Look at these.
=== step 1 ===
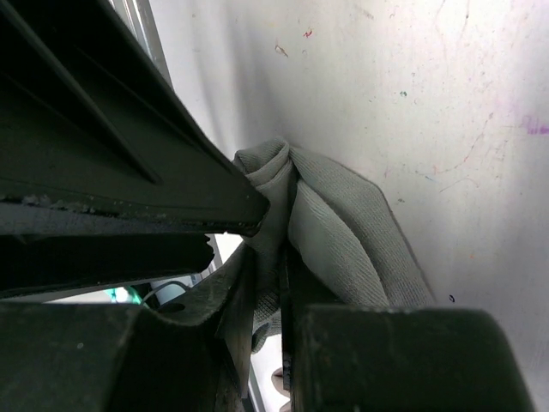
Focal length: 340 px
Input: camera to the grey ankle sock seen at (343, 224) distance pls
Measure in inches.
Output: 4.2 in.
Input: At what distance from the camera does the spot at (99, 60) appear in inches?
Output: 3.4 in.
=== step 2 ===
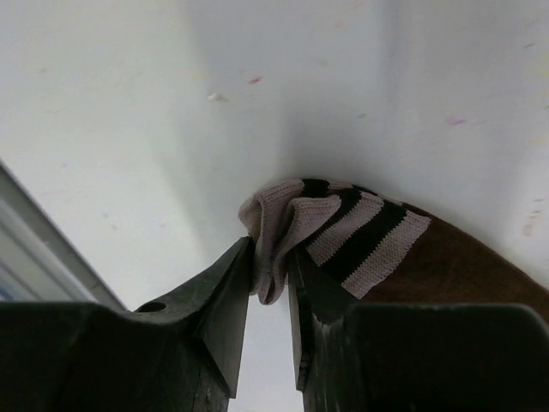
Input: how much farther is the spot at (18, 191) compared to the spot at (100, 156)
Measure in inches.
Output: 0.8 in.
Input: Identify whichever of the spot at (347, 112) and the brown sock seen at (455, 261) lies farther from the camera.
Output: The brown sock seen at (455, 261).
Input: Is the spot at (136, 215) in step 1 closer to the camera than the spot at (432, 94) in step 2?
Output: Yes.
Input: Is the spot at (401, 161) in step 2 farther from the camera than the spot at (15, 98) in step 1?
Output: Yes.
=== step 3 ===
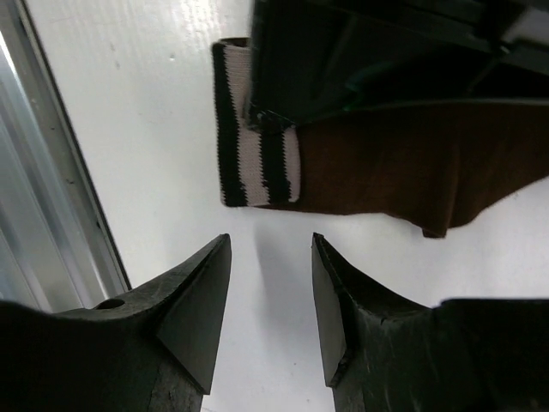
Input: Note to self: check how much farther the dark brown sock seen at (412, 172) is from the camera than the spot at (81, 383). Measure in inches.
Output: 4.3 in.
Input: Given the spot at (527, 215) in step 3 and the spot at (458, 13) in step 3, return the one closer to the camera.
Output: The spot at (458, 13) in step 3.
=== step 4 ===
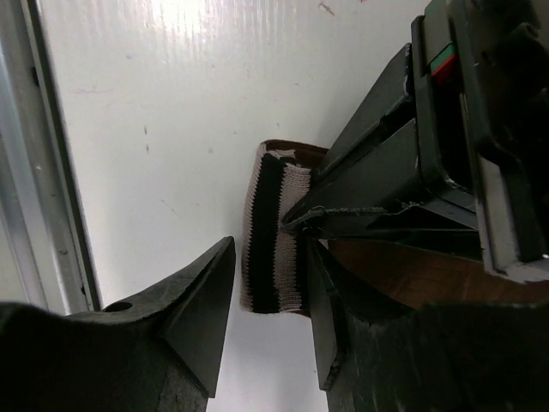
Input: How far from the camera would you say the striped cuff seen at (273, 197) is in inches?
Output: 5.5 in.
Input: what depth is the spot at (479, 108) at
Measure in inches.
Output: 2.5 in.
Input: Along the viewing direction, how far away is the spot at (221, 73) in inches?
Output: 5.4 in.
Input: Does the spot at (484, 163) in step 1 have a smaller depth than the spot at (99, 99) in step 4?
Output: Yes.
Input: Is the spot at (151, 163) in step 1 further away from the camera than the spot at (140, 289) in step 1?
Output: No.
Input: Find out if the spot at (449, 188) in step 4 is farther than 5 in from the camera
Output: No.
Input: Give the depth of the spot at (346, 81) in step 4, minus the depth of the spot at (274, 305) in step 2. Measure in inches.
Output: -1.9 in.
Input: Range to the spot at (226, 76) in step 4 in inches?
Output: 5.4 in.
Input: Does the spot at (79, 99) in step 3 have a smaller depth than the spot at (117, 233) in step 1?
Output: No.
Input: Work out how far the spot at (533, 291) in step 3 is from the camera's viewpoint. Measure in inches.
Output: 7.3 in.
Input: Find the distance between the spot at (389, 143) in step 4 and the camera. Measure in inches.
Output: 3.5 in.
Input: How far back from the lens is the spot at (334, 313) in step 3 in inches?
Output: 3.3 in.
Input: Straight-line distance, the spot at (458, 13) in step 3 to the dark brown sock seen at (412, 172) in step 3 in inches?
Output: 3.7 in.
